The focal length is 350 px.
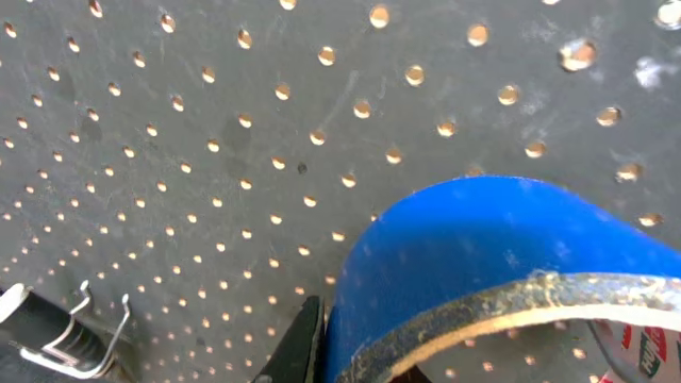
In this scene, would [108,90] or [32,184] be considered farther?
[32,184]

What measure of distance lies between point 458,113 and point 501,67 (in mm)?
16

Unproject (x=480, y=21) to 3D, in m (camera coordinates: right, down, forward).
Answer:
(0.037, -0.045, 0.091)

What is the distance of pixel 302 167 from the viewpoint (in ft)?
0.406

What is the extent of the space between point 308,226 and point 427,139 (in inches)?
2.21

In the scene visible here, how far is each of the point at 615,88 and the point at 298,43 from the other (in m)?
0.088

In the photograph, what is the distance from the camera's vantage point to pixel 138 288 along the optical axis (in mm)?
187

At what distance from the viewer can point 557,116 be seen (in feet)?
0.320

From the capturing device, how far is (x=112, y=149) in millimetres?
139

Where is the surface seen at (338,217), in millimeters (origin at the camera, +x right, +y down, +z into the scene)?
(0, 8, 131)

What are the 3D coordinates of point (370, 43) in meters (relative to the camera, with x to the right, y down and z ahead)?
(0.009, -0.043, 0.099)

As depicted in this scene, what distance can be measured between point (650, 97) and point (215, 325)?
201mm

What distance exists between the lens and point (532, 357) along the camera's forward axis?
14.1 centimetres

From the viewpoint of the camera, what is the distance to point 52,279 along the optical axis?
20.3cm

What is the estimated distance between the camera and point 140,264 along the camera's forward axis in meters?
0.173

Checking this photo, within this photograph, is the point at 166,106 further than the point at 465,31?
Yes

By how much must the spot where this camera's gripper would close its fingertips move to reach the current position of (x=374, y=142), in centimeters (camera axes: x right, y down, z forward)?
(1.1, -4.8, 1.5)

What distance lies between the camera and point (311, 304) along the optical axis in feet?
0.296

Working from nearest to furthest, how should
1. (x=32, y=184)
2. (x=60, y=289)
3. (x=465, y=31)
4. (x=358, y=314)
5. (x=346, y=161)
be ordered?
(x=358, y=314) → (x=465, y=31) → (x=346, y=161) → (x=32, y=184) → (x=60, y=289)

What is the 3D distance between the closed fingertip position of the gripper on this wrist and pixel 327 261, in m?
0.044

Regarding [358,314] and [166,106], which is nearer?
[358,314]

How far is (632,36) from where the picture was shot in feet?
0.281

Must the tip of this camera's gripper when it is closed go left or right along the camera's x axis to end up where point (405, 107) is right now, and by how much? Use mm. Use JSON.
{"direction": "right", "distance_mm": 20}

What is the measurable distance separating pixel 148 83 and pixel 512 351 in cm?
17.4

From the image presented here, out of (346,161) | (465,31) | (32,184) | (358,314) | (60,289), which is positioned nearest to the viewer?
(358,314)

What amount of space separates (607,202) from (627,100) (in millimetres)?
32

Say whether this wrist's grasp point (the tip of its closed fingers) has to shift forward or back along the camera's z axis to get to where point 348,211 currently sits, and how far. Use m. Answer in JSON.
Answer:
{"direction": "forward", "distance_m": 0.029}
